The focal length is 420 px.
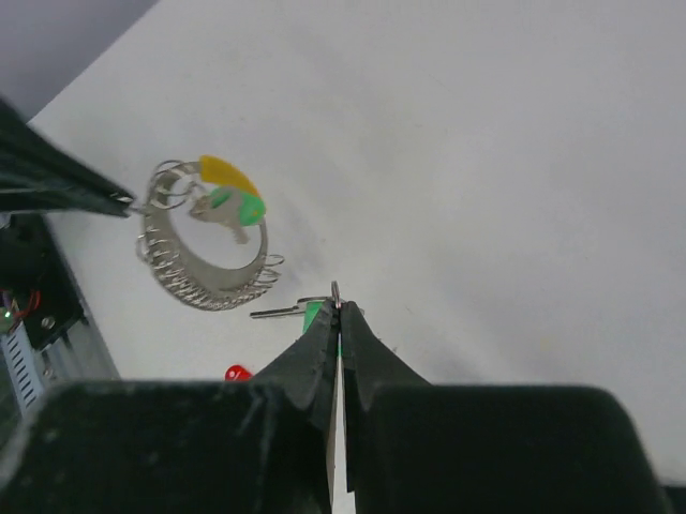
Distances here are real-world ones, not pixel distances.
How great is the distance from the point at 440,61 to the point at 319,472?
1.479 ft

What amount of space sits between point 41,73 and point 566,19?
0.73 metres

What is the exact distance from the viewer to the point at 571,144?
36.3 centimetres

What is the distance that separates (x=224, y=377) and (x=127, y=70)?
0.47 meters

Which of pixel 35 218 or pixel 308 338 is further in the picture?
pixel 35 218

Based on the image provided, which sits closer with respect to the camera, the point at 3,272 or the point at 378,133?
the point at 378,133

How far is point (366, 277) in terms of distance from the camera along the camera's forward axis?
38.1 centimetres

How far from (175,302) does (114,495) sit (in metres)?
0.44

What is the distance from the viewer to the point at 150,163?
0.51 metres

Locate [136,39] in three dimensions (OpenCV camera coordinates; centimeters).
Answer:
(-30.3, -32.2, 60.0)

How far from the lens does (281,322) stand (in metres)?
0.39

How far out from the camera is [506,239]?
0.35 metres

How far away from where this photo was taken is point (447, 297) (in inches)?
13.95

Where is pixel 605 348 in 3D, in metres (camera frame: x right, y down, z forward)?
(0.194, 0.066, 0.308)

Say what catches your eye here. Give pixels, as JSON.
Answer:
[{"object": "keyring", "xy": [204, 273]}]

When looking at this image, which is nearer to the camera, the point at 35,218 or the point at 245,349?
the point at 245,349

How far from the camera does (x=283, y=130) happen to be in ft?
1.52

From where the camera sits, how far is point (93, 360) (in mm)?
449
